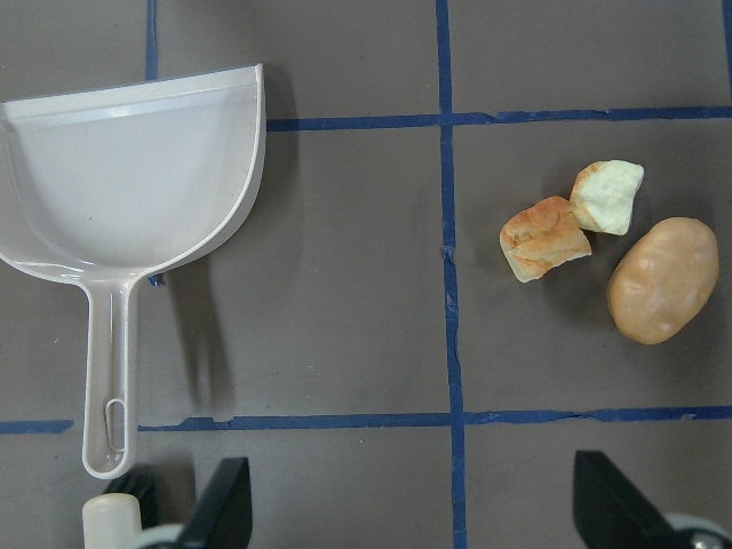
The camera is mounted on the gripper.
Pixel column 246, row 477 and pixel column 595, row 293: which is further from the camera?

pixel column 595, row 293

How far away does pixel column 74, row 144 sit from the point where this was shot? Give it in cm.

around 42.8 cm

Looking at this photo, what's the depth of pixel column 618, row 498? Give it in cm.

around 11.9 cm

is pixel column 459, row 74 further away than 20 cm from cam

yes

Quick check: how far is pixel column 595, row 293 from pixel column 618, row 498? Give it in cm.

around 31.8 cm

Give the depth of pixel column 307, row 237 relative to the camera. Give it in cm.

around 42.0 cm

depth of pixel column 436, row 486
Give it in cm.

around 40.3 cm

